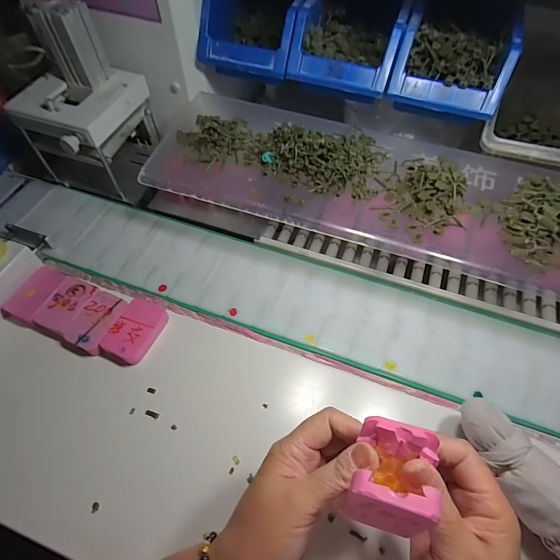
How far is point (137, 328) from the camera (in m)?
0.385
